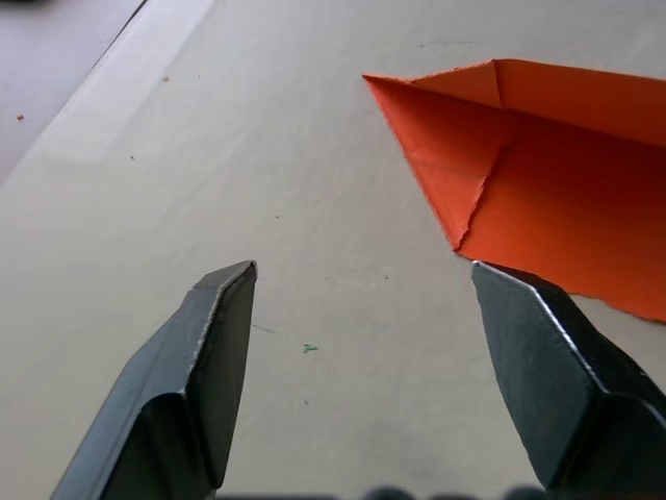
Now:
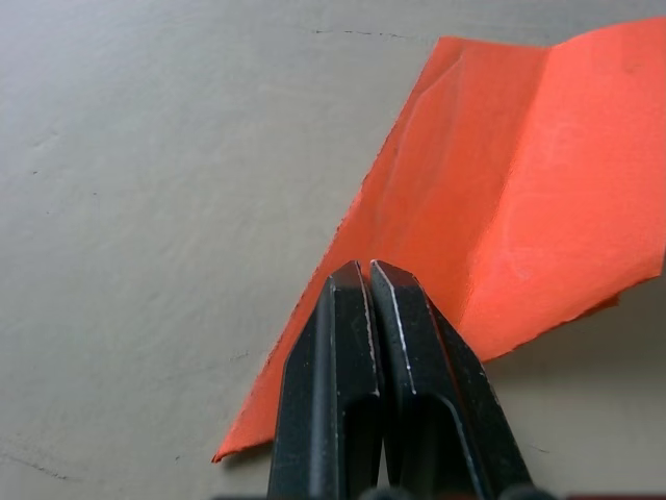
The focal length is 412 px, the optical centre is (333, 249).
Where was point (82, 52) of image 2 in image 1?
[256, 93]
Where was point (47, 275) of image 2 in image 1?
[248, 240]
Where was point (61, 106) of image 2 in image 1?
[246, 131]
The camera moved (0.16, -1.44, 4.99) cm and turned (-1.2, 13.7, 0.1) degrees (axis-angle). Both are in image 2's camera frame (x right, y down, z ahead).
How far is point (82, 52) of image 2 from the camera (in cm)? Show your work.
In image 1: (256, 93)
Lens distortion: small
With the camera's turn undone = (256, 93) rotated by (1.2, -13.7, -0.1) degrees = (146, 70)
Parallax in x = 146 - 82 = 64 px
Pixels from centre = 146 - 333 = -187 px
Depth = (focal length * move right - pixels from centre * move ahead) / parallax = (412 * 0.16 - (-187) * 4.99) / 64 = (65.92 - (-933.13)) / 64 = 999.05 / 64 = 15.6 cm
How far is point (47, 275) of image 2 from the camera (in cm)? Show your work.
In image 1: (248, 240)
Lens distortion: small
With the camera's turn undone = (248, 240) rotated by (1.2, -13.7, -0.1) degrees = (138, 230)
Parallax in x = 138 - 47 = 91 px
Pixels from centre = 138 - 333 = -195 px
Depth = (focal length * move right - pixels from centre * move ahead) / parallax = (412 * 0.16 - (-195) * 4.99) / 91 = (65.92 - (-973.05)) / 91 = 1038.97 / 91 = 11.4 cm
